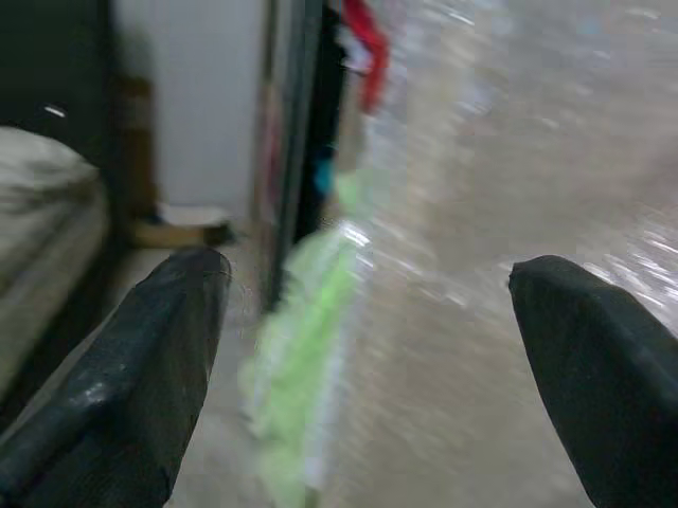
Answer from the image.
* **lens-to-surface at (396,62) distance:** 15.5 centimetres.
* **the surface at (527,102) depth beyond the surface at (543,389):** 4.3 centimetres.
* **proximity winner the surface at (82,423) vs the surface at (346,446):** The surface at (82,423).
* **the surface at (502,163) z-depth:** 14.0 centimetres.
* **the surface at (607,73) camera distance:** 12.6 centimetres.
